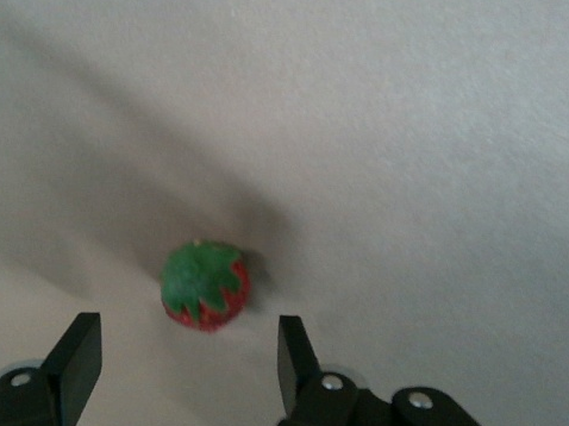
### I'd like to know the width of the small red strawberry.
3.1 cm

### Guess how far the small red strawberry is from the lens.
16.0 cm

